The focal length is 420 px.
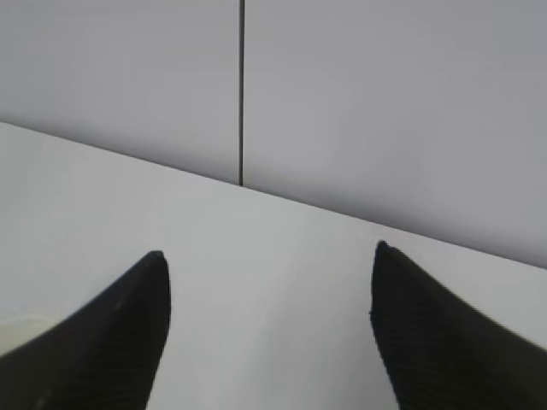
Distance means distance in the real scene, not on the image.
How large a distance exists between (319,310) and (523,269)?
20.8 cm

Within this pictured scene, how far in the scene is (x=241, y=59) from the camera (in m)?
0.373

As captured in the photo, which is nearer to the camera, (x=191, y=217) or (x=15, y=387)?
(x=15, y=387)

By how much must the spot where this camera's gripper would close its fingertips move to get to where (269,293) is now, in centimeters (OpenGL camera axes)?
(-0.4, -6.9, -25.9)

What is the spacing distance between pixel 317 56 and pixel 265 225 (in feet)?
0.568

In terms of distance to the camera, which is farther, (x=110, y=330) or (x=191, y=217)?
(x=191, y=217)

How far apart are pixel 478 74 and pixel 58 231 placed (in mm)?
397

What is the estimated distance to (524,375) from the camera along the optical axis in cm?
6.4

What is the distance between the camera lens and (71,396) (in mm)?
61

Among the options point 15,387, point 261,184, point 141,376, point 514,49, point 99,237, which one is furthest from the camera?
point 261,184

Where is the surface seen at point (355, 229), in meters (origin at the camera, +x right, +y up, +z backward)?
(0.083, -0.041, -0.431)

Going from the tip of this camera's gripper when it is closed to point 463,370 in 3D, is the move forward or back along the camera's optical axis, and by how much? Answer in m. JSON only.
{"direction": "back", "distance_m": 0.049}

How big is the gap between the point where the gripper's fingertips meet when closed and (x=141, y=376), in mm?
42

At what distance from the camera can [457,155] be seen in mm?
381

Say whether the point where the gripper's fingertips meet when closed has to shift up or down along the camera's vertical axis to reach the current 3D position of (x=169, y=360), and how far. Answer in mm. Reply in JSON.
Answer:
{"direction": "down", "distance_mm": 111}

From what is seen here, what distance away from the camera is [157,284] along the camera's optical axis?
105 mm

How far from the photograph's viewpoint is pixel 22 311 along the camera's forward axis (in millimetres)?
355

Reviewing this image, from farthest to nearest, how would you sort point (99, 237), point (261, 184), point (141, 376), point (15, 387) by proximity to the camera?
point (261, 184)
point (99, 237)
point (141, 376)
point (15, 387)

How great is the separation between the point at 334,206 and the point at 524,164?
0.614 feet

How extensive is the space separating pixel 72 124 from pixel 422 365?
50.4 centimetres

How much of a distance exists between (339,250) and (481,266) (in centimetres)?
13.8

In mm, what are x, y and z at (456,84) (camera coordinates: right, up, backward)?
(144, 83, -335)

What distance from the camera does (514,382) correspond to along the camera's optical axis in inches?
2.46

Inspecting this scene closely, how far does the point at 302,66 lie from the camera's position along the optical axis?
0.361 metres

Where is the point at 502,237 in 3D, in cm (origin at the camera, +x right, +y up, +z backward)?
(23.5, -5.0, -43.6)

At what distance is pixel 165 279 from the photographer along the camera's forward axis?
112mm

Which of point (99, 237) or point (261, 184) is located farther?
point (261, 184)
